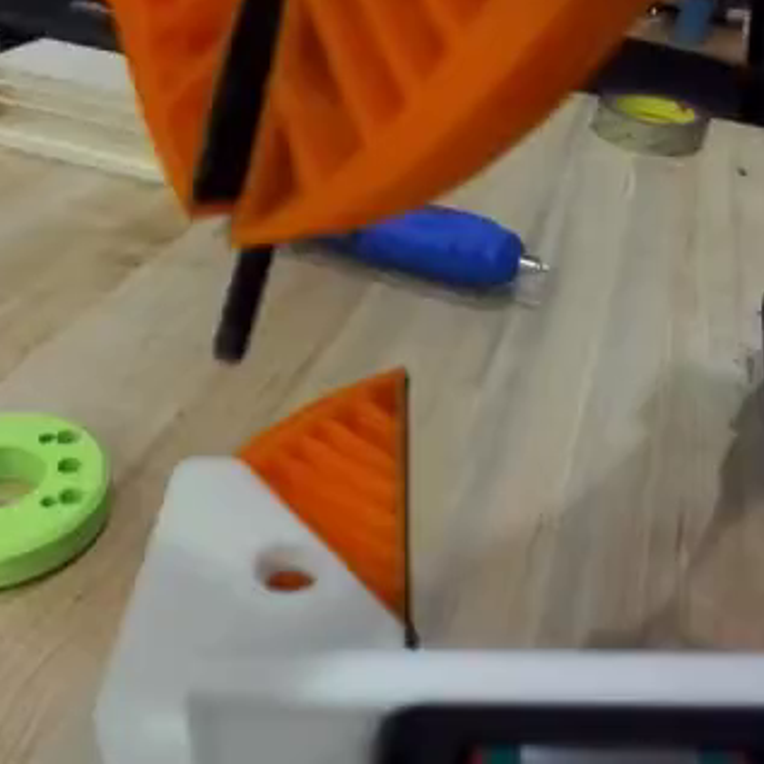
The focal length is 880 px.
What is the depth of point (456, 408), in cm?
46.0
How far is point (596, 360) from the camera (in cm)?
51.1
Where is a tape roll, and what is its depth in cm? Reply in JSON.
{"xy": [654, 126], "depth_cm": 80.2}
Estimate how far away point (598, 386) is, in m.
0.49
